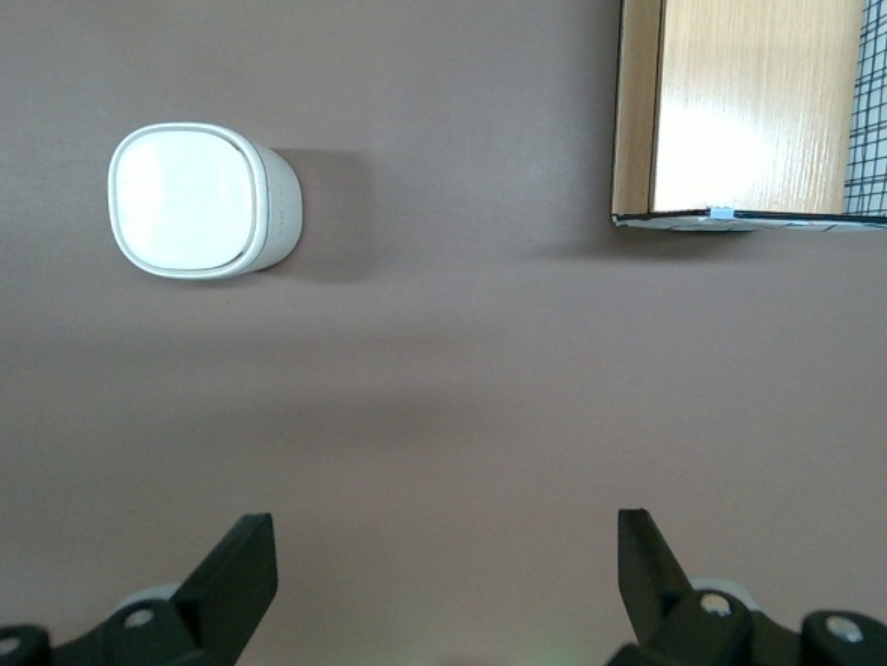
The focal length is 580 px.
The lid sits 48.3 cm from the camera.
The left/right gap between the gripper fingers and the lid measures 24.8 cm to the left.
